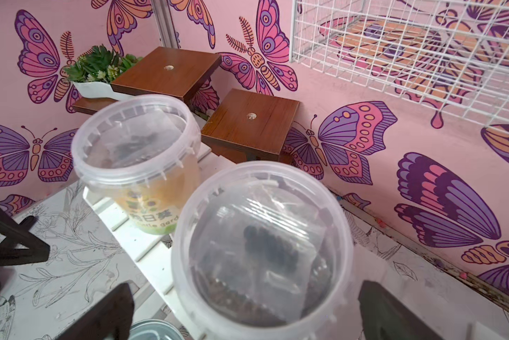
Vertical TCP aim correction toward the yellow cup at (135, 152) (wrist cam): Up.
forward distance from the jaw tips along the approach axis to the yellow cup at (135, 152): 5.5 cm.
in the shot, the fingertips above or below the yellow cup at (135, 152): Below.
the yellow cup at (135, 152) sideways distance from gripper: 6.2 cm to the left.
